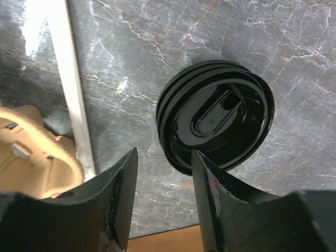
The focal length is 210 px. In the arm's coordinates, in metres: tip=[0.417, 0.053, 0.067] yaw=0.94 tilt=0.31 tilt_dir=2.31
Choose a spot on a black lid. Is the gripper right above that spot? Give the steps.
Black lid: pixel (215, 123)
Going straight down, the gripper lands at: (164, 151)
Gap right in the image ≈ 0.043 m
Gap up in the image ≈ 0.011 m
Image right, in the arm's axes = (cos(yaw), sin(yaw)) = (cos(0.94), sin(0.94)) = (0.590, 0.808)
Image up, in the arm's axes = (-sin(yaw), cos(yaw)) = (-0.808, 0.590)
Move = gap right * image right + gap up * image up = 0.043 * (0.590, 0.808) + 0.011 * (-0.808, 0.590) = (0.016, 0.041) m
Goal = tip + move = (0.417, 0.053) + (0.016, 0.041) = (0.433, 0.094) m
Distance to move = sqrt(0.016^2 + 0.041^2) = 0.044 m
Lined up (within 0.02 m)? 0.044 >= 0.02, so no
